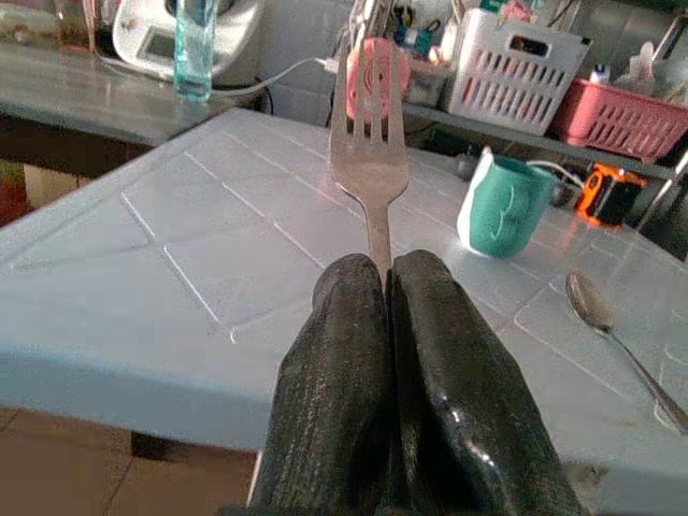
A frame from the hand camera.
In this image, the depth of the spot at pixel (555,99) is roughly 34.1 inches.
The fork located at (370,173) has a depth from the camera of 5.2 inches.
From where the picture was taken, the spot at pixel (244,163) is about 21.3 inches away.
